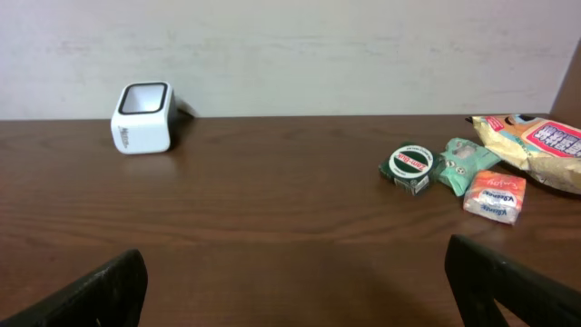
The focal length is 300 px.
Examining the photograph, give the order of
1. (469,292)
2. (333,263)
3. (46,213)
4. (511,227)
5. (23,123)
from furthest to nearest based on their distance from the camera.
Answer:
(23,123) > (46,213) > (511,227) > (333,263) > (469,292)

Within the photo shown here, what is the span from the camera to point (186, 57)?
0.55 meters

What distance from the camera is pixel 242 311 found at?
0.831 feet

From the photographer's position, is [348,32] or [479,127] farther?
[348,32]

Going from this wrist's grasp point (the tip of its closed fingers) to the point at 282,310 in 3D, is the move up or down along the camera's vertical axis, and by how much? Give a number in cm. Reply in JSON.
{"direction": "down", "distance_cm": 9.3}

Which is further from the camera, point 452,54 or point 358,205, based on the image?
point 452,54

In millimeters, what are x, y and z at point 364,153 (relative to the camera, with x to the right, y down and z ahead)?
(124, -13, 475)

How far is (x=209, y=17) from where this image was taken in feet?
1.68

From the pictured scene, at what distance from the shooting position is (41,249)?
12.36 inches

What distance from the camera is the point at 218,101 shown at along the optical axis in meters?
0.59

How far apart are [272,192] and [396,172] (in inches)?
6.59

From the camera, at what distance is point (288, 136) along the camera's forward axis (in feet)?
1.74

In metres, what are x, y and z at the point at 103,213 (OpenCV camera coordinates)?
(-0.228, 0.064, 0.361)

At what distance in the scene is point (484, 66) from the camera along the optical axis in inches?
21.59

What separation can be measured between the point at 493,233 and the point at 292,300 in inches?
9.41

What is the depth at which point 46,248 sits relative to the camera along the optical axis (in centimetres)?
31.5

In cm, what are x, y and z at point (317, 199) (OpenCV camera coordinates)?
(3.8, 4.8, 38.1)

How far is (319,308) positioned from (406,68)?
46.7 cm

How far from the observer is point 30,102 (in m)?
0.60

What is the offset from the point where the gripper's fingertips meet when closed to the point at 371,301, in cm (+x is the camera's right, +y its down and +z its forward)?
(7.5, 8.9, 16.5)

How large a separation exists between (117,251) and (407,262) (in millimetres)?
301

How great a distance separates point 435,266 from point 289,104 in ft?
1.30

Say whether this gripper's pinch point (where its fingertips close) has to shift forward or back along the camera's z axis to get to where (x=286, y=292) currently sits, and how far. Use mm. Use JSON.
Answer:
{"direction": "forward", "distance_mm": 173}

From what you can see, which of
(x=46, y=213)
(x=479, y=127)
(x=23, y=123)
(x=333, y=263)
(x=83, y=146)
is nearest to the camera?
(x=333, y=263)

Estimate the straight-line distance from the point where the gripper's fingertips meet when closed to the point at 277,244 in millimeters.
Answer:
229

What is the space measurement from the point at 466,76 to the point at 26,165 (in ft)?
2.55

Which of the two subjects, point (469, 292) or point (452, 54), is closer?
point (469, 292)
